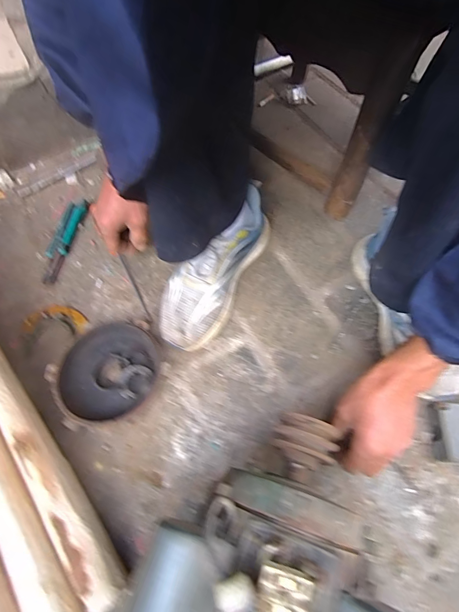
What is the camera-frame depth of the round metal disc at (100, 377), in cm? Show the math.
Edge pixels: (55, 372), (159, 372)
Real size across the line of sight ≈ 15.1 cm
Size in the image = 159 - 55 = 104 px
Focal length ≈ 330 px
Depth = focal length × real size / size in the image = 330 × 15.1 / 104 = 47.9 cm
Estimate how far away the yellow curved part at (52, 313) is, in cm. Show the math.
Edge pixels: (23, 321), (88, 323)
Real size across the line of sight ≈ 10.4 cm
Size in the image = √((88 - 23)² + (323 - 321)²) = 65 px
Depth = focal length × real size / size in the image = 330 × 10.4 / 65 = 52.8 cm
